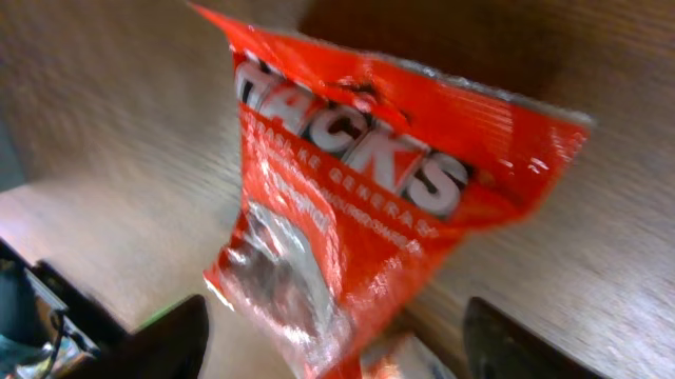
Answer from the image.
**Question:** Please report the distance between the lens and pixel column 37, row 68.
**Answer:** Depth: 252 millimetres.

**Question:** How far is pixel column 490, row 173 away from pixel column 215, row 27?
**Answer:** Estimated: 129 millimetres.

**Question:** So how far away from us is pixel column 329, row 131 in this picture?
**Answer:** 104 millimetres or so.

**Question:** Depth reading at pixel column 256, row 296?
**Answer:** Estimated at 148 millimetres.

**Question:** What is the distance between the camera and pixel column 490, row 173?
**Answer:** About 93 millimetres.

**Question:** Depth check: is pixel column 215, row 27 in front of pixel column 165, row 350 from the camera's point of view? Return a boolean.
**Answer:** False

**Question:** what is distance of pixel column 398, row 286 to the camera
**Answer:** It's 104 millimetres away.

